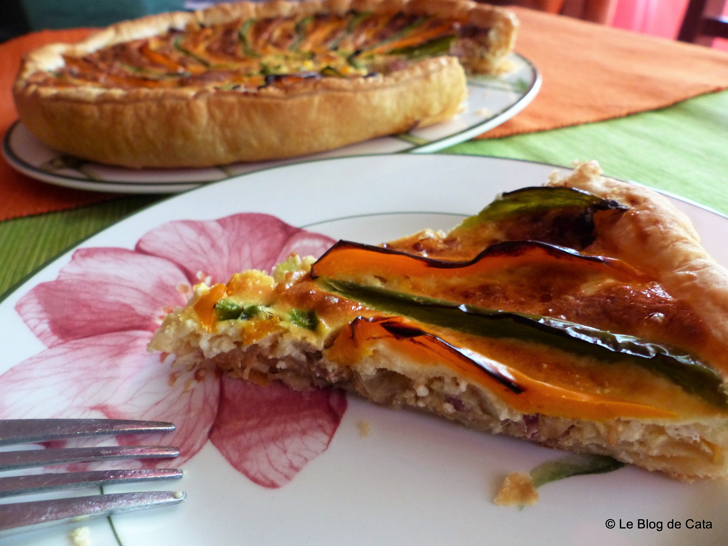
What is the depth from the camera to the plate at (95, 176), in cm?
34.9
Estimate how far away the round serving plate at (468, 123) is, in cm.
34.9
